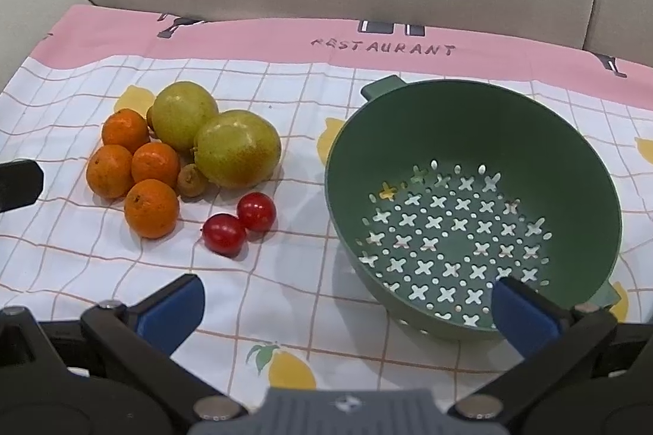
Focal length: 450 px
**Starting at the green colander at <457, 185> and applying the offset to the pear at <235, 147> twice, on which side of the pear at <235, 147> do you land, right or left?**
Left.

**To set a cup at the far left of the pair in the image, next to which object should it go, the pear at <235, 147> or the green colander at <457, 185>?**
The pear.

